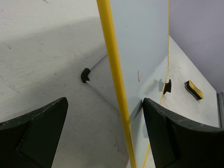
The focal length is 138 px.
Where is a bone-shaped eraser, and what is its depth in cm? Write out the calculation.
Position in the image: (193, 89)
Edge pixels: (185, 82), (202, 98)
Span in pixels = √((202 - 185)² + (98 - 82)²) = 23 px
Physical span ≈ 7.5 cm
Distance from the camera = focal length × physical span / span in pixels = 138 × 7.5 / 23 = 45.0 cm
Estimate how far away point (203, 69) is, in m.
0.710
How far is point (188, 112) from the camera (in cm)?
37.6
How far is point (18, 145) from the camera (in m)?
0.072
